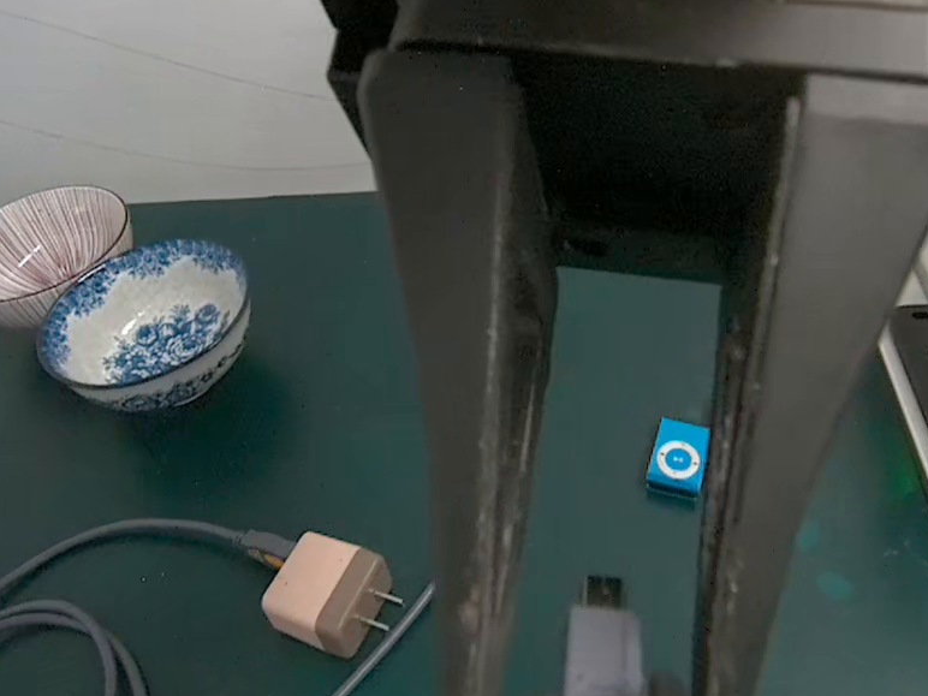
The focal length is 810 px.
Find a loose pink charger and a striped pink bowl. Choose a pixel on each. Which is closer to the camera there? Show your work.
Loose pink charger: pixel (329, 592), depth ≈ 37.1 cm
Striped pink bowl: pixel (33, 249), depth ≈ 55.6 cm
Compare the depths: 37.1 < 55.6
Closer to the camera: loose pink charger
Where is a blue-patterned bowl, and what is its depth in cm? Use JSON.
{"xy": [144, 326], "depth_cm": 52.0}
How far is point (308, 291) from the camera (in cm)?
56.3
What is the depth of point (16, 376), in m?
0.524
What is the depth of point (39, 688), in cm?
37.7
